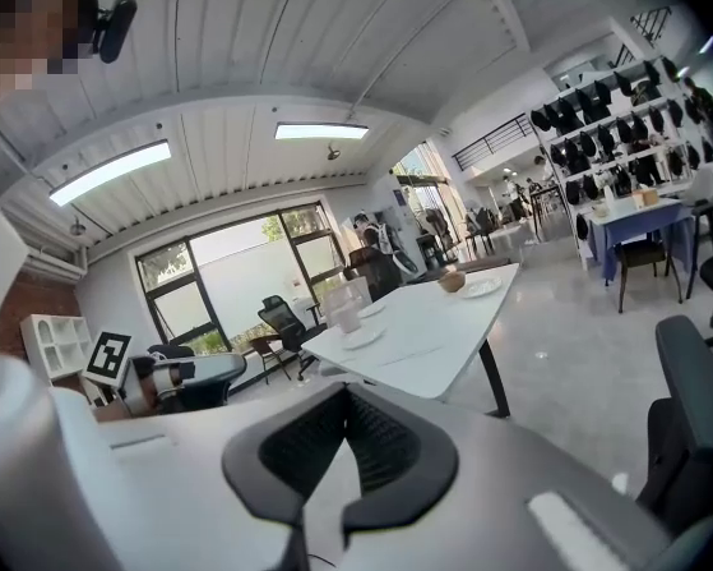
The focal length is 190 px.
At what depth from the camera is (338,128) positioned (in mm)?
1866

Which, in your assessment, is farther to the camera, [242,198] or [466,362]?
[242,198]

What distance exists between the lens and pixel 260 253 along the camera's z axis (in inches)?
124.44

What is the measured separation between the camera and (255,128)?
1.678 metres

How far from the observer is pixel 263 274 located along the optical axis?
3128 mm

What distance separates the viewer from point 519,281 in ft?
6.964

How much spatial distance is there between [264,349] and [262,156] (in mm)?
2654

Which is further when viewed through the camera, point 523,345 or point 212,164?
point 212,164

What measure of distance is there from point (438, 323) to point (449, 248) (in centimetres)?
461.5

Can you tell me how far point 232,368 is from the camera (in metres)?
0.190

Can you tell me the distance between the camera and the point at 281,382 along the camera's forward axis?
7.629 feet

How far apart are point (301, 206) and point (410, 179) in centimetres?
327.5

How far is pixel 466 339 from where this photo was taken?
37.2 cm

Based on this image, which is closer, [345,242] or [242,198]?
[242,198]

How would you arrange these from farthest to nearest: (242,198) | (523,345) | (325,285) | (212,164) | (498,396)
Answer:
(325,285) → (242,198) → (212,164) → (523,345) → (498,396)

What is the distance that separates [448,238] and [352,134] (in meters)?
3.478

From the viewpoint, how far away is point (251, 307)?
2.948 m

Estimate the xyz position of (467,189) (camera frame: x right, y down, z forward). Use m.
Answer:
(3.521, -3.019, 5.297)

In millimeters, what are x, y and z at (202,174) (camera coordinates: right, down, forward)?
(-1999, -1468, 1883)

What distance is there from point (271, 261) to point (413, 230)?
3474mm

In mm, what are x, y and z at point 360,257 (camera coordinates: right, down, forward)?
(41, -296, 2011)

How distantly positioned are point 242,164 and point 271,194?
84.6cm

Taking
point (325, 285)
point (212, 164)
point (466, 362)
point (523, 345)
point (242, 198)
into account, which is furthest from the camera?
point (325, 285)
